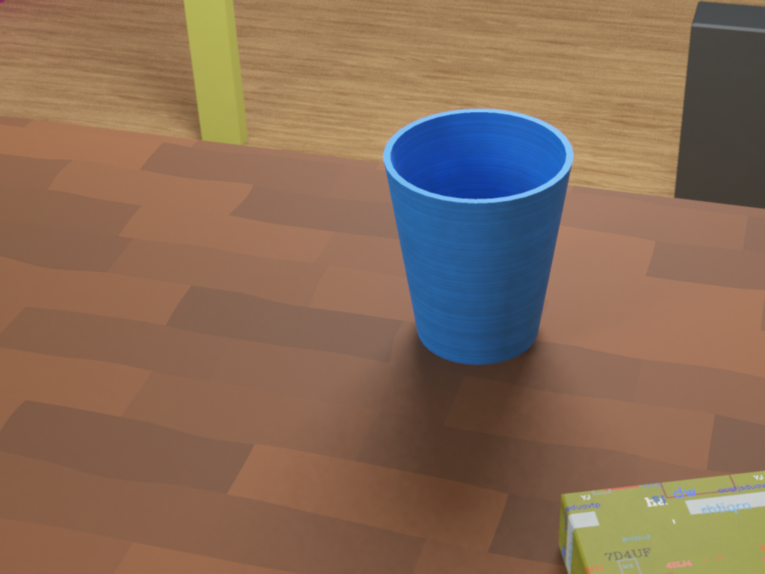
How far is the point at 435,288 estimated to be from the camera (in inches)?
23.89

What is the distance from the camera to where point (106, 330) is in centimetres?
66.4

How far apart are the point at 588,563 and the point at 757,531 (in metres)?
0.065

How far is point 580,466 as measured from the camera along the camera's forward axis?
57.1 cm

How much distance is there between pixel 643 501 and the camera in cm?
51.2

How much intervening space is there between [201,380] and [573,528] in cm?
20.6

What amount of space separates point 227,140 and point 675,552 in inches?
90.61

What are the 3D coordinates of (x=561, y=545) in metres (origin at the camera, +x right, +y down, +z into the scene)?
(0.070, 0.101, 0.529)

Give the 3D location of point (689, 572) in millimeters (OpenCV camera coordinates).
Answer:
(110, 102, 483)

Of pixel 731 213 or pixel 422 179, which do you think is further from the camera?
pixel 731 213

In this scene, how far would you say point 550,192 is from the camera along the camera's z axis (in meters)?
0.576

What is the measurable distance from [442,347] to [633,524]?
15.6cm

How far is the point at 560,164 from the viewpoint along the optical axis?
0.607m

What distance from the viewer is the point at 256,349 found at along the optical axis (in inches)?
25.46

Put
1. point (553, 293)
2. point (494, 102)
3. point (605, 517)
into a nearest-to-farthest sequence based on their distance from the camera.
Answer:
point (605, 517), point (553, 293), point (494, 102)

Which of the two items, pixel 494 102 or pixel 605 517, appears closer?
pixel 605 517

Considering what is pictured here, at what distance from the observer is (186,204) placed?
75.9cm
